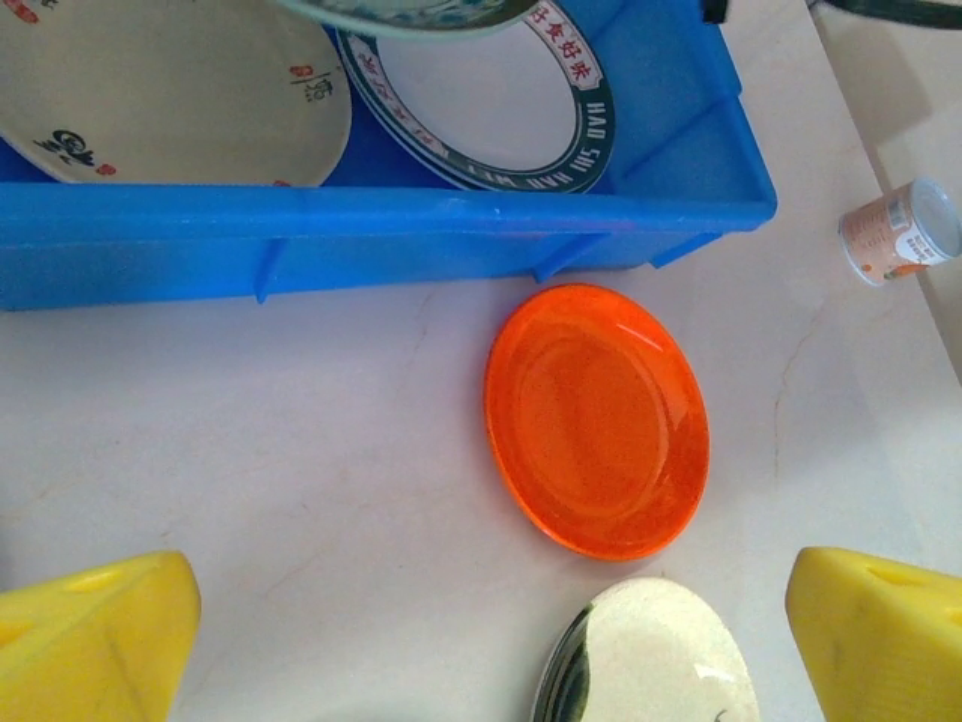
<question>How should the gripper move sideways to line up with the cream plate at <647, 655>: to the left or to the right?</question>
<answer>Right</answer>
<question>Name the object, the orange plate at <595, 414> or the lettered white plate at <505, 109>, that is farther from the gripper's fingertips.</question>
<answer>The lettered white plate</answer>
<question>Vertically in the frame, which direction is the cream plate at <647, 655> from the lettered white plate at <505, 109>: down or up?</question>
<answer>Down</answer>
